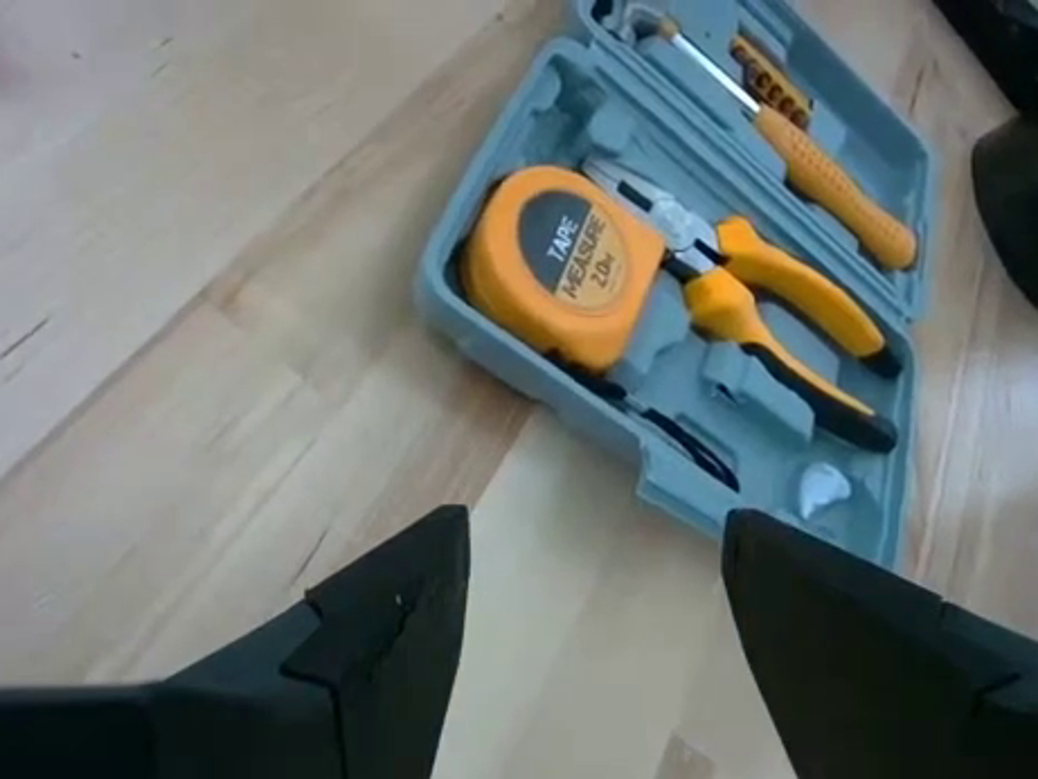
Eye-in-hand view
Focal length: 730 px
Q1. The round yellow tape measure — how wide is it in reality, in mm? Use a full sentence.
A1. The physical width of the round yellow tape measure comes out to 58 mm.

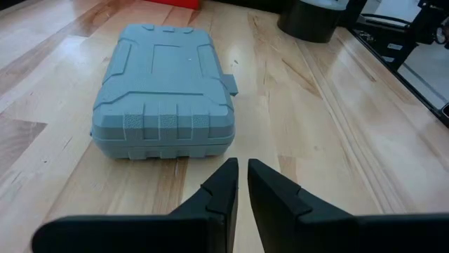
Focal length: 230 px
Q2. The case — how wide is it in reality, in mm? Use a full sentence.
A2. The physical width of the case comes out to 113 mm.

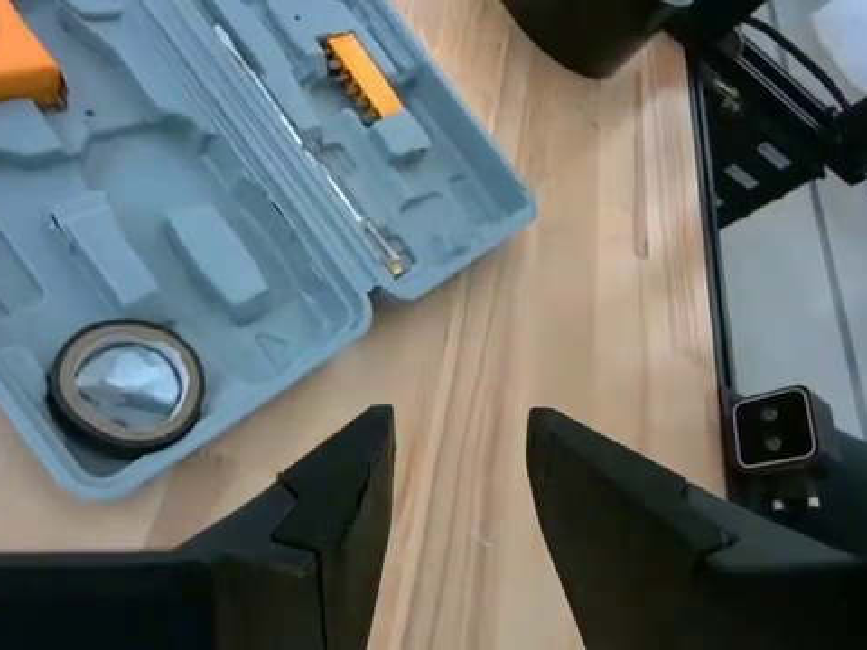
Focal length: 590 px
Q3. The small black tape roll — how wide is it in reality, in mm? Use a full sentence.
A3. The physical width of the small black tape roll comes out to 45 mm.

